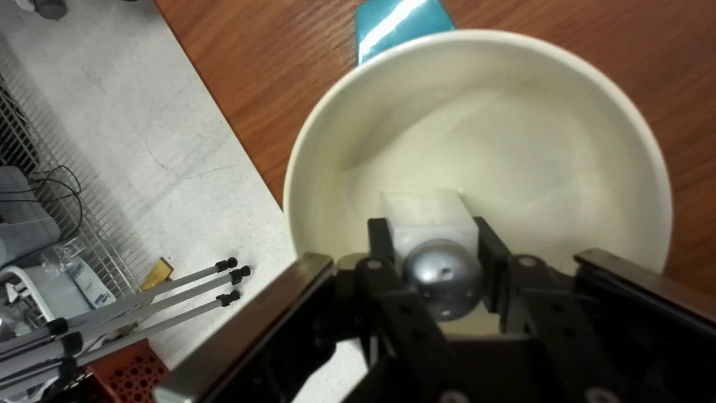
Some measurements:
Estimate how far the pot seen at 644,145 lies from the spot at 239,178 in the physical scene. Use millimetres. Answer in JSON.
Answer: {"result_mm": 1030}
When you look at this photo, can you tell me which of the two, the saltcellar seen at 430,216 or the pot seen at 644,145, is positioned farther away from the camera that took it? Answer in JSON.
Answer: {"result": "saltcellar"}
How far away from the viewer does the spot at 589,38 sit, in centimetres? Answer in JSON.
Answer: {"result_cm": 17.6}
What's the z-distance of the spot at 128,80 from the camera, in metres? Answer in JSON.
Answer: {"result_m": 1.117}
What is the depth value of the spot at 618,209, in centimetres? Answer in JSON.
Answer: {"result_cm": 15.4}
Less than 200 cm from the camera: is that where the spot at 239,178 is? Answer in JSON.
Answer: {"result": true}
